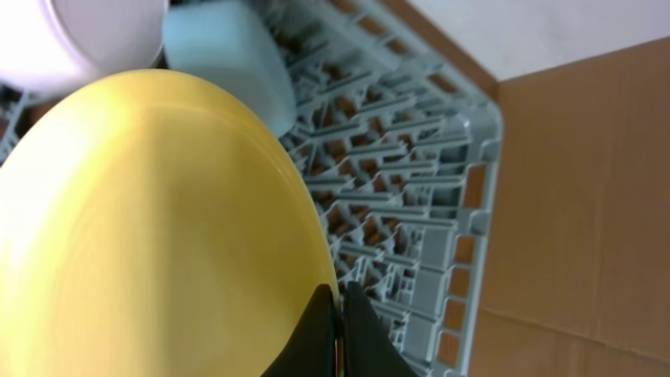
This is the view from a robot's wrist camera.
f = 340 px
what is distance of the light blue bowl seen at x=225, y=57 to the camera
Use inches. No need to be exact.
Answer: Seen from the camera, the light blue bowl seen at x=225, y=57 lies at a depth of 9 in.
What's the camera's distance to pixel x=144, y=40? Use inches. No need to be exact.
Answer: In this image, the depth of pixel x=144, y=40 is roughly 8 in.
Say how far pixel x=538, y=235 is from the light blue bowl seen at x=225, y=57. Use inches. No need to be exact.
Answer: Straight-line distance, pixel x=538, y=235 to the light blue bowl seen at x=225, y=57: 19 in.
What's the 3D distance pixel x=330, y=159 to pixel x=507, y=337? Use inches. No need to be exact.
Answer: The estimated distance from pixel x=507, y=337 to pixel x=330, y=159 is 15 in.
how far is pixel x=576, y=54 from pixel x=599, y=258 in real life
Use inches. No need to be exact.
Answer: The distance from pixel x=599, y=258 to pixel x=576, y=54 is 12 in.
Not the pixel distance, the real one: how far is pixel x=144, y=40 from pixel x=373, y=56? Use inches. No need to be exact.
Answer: Pixel x=144, y=40 and pixel x=373, y=56 sit about 9 in from each other.
